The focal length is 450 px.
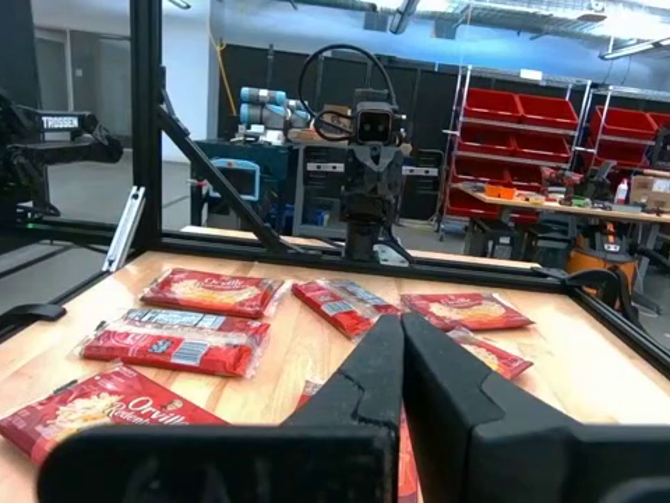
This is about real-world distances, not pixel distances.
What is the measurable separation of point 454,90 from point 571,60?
50.58 inches

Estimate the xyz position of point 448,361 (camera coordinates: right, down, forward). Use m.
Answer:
(0.020, 0.019, 0.077)

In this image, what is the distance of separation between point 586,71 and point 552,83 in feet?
2.515

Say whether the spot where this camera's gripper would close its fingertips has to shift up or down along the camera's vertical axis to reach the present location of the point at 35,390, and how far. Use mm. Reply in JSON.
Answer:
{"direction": "down", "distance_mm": 98}

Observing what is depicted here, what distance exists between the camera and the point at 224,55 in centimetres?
463.6

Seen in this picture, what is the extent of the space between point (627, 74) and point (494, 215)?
259.4 cm

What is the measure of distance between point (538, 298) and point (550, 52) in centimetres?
466.6

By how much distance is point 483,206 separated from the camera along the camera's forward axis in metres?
3.495

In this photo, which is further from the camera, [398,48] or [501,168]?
[398,48]

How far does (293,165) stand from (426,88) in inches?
87.72

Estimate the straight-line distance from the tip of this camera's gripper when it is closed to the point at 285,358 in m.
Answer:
0.383

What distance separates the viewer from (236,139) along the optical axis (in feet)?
9.124

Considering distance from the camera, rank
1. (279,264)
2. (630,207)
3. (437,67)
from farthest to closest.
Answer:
(437,67) → (630,207) → (279,264)

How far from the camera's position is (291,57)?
4.592 m

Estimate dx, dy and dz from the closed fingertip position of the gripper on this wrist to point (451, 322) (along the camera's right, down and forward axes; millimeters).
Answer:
(136, 72, 469)

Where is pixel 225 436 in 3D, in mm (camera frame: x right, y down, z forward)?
(-8, 14, 35)

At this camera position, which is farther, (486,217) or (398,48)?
(398,48)

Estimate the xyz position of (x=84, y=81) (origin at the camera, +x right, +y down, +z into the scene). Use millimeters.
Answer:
(-2559, -1734, 4706)

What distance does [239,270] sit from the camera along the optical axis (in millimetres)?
724

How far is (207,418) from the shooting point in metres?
0.360

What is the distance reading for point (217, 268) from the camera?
2.365 ft

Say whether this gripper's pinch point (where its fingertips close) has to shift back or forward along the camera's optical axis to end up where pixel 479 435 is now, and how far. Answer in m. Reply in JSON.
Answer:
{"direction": "back", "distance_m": 0.053}

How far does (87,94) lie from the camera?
472.9cm

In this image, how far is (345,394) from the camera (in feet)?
0.216

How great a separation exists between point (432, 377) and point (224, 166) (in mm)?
2696

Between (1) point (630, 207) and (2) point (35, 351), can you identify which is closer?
(2) point (35, 351)

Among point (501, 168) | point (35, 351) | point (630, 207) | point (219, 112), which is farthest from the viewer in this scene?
point (219, 112)
